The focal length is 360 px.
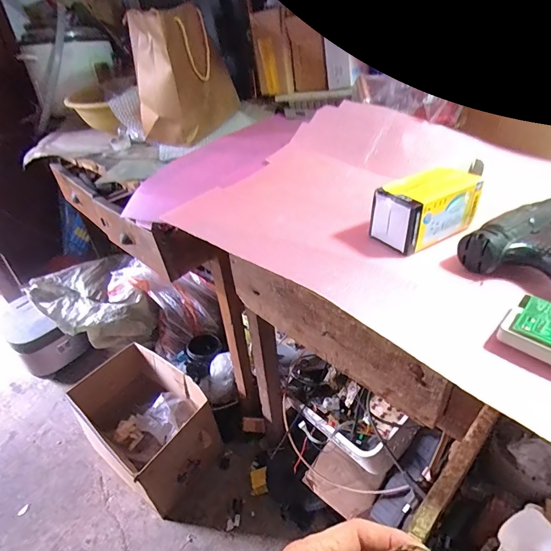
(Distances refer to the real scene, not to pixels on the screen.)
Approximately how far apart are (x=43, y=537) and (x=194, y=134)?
3.589 feet

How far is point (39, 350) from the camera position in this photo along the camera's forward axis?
1.229 meters

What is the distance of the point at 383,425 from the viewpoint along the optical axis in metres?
0.794

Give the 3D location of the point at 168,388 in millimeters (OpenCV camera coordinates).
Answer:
(-315, 332, 1069)

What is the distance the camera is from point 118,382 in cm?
109.2

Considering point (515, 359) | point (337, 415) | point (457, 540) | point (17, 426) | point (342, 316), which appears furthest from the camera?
point (17, 426)

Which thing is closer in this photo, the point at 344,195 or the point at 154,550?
the point at 344,195

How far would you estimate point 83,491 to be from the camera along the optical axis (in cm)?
102.6

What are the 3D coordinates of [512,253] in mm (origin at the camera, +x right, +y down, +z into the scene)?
(237, -22, 364)

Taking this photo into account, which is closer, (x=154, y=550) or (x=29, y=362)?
(x=154, y=550)

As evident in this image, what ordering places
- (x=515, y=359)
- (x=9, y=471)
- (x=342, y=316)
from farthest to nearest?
1. (x=9, y=471)
2. (x=342, y=316)
3. (x=515, y=359)

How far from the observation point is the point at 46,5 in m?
1.361

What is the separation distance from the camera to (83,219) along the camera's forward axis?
169.5 cm

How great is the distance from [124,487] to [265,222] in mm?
955

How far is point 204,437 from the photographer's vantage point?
38.41 inches

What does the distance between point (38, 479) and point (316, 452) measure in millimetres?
816

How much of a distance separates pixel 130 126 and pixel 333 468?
3.301 ft

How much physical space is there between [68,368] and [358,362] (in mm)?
1233

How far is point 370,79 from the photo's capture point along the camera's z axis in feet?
2.380

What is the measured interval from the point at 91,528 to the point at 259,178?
1.002 metres

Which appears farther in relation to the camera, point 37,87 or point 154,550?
point 37,87

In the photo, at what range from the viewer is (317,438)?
857 millimetres

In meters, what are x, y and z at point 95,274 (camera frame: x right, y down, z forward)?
(-0.673, -0.003, 1.353)
